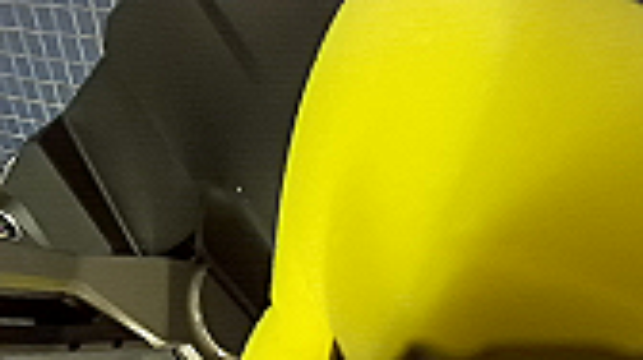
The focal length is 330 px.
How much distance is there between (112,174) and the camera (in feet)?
1.448

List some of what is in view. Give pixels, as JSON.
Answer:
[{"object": "yellow sponge", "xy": [480, 174]}]

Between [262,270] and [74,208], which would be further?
[74,208]

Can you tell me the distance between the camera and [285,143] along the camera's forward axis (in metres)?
0.292

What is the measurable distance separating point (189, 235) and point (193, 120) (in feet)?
0.529

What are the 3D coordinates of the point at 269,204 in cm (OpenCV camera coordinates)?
(-4.1, 2.1, 32.0)

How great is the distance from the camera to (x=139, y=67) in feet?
1.043

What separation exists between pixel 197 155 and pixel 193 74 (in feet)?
0.256

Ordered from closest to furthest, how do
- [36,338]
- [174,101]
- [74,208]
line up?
[36,338] → [174,101] → [74,208]

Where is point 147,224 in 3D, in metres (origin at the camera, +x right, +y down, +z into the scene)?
(-0.219, 0.054, 0.442)

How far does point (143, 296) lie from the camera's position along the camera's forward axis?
0.932ft

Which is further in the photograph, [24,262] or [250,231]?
[250,231]

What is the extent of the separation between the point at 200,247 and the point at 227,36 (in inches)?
7.46

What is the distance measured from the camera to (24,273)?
0.811 ft

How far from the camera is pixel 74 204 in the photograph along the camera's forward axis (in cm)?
44.0

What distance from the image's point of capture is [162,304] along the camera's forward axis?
289 millimetres

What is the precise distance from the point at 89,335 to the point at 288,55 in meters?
0.269

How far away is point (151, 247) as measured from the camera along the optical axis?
0.452 m
